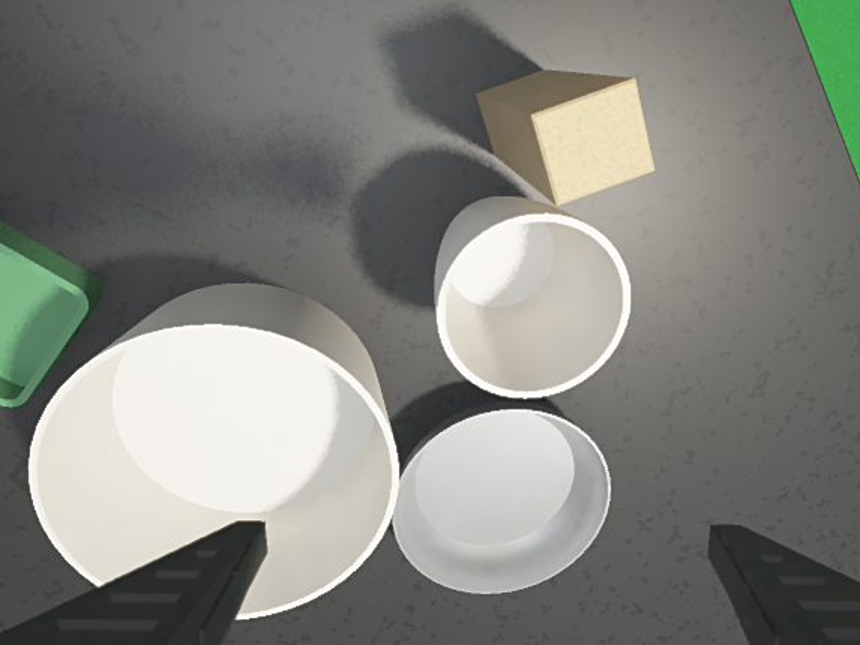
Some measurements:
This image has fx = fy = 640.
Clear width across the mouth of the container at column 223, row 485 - 11.7 cm
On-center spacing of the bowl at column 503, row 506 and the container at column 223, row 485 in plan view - 11.6 cm
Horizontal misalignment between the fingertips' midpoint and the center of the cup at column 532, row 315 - 3.3 cm
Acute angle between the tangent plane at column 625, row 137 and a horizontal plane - 0°
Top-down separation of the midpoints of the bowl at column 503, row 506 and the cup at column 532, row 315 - 10.9 cm
